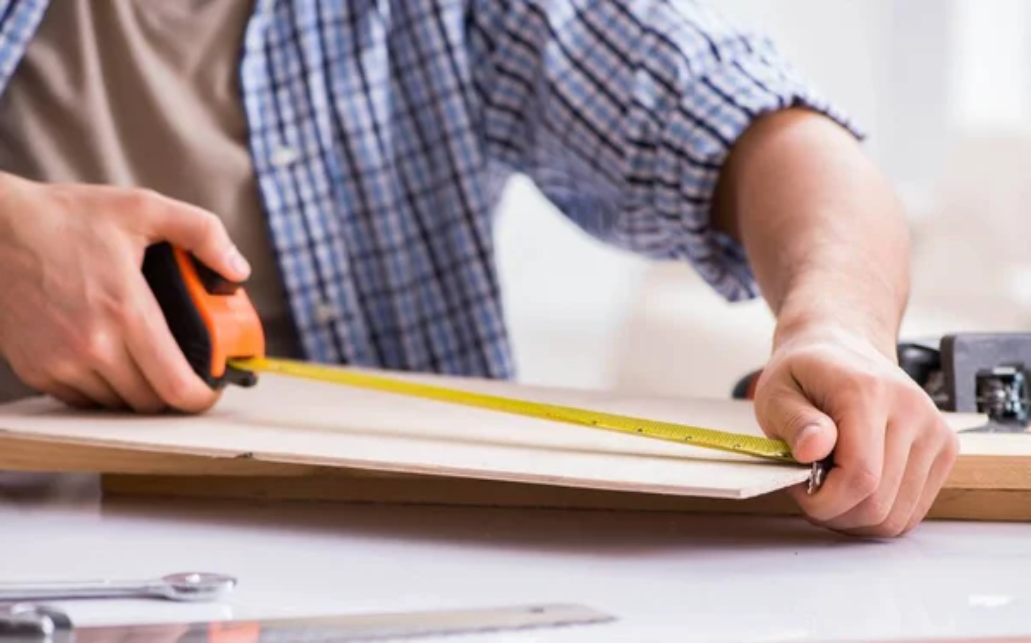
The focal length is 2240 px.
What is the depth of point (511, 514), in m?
1.217
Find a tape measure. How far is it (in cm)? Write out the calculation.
Pixel: (241, 358)
Endpoints: (158, 301), (818, 477)
Size in pixels = √((818 − 158)² + (477 − 301)²) = 683 px
Physical size ≈ 39.8 cm
Distance = focal length × physical size ÷ size in pixels = 2240 × 39.8 ÷ 683 = 130.5 cm
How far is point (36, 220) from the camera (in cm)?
133.9
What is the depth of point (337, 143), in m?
1.757
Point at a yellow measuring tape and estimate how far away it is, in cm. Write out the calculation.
Pixel: (533, 410)
Endpoints: (229, 363), (796, 461)
Size in pixels = √((796 − 229)² + (461 − 363)²) = 575 px
Physical size ≈ 30.6 cm
Distance = focal length × physical size ÷ size in pixels = 2240 × 30.6 ÷ 575 = 119.2 cm
